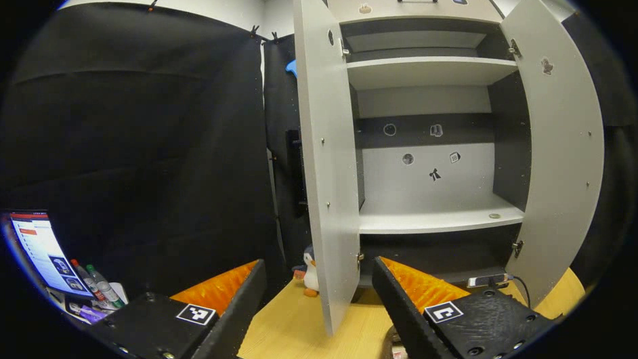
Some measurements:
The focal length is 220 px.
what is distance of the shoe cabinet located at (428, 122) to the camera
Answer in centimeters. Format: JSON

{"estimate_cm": 59.1}

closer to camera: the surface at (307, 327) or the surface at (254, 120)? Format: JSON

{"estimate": "surface at (307, 327)"}

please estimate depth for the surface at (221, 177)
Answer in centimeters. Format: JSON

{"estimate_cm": 85.5}

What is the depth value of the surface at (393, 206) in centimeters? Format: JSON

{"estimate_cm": 58.6}

